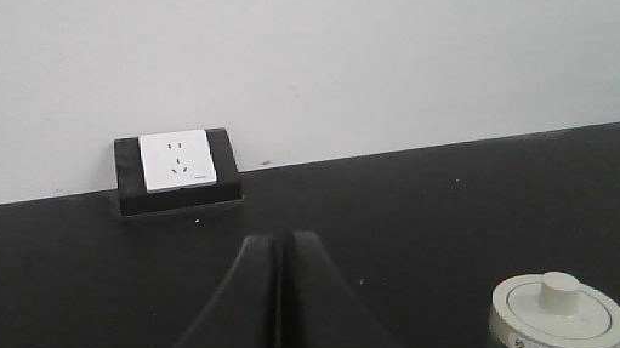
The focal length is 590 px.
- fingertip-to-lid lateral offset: Right 174 millimetres.
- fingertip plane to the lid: 200 millimetres.
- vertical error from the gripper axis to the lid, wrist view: Down 181 millimetres.
